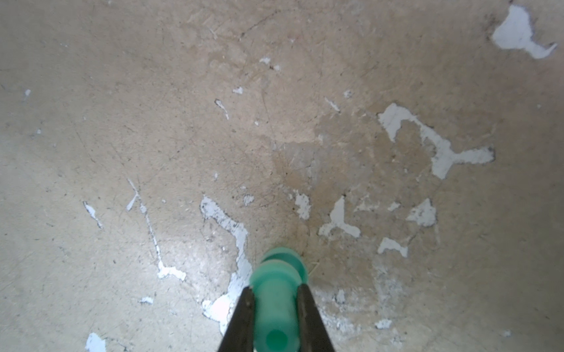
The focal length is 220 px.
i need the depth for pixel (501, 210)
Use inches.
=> roughly 4.8 inches
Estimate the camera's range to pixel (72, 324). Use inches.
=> roughly 4.8 inches
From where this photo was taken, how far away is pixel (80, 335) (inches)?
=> roughly 4.8 inches
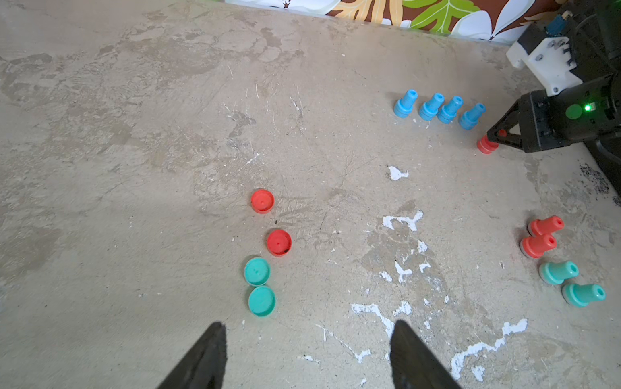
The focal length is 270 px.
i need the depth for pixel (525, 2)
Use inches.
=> roughly 22.7 inches
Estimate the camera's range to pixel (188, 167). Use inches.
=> roughly 12.4 inches
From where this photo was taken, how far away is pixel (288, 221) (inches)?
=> roughly 12.3 inches
